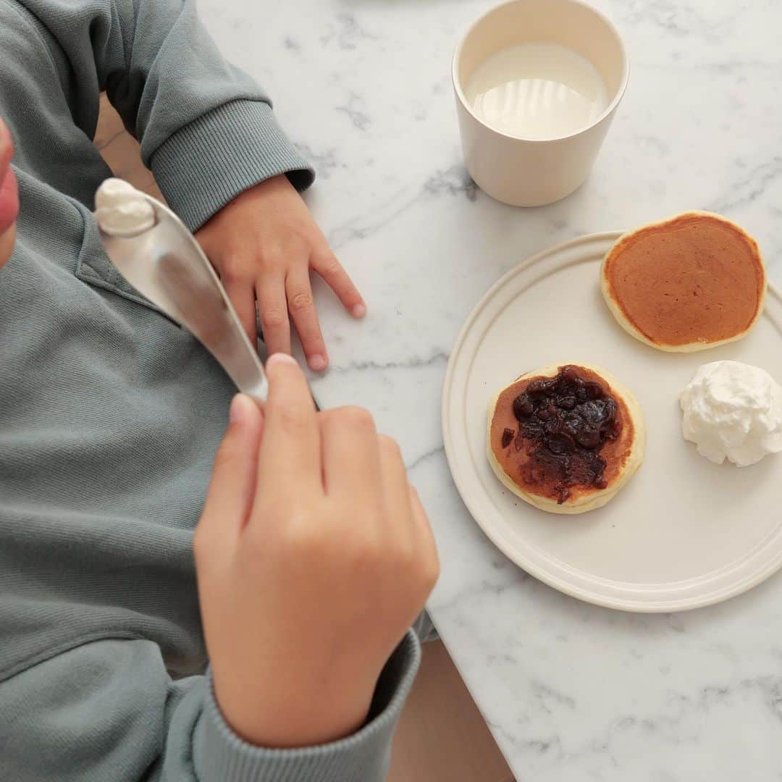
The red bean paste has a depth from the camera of 477 mm.
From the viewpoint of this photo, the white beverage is 501 mm away.
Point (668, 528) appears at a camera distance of 473 mm.
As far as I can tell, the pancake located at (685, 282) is 494 mm from the camera.
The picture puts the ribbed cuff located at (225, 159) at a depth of 522 mm.
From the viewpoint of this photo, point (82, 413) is 476 mm away.
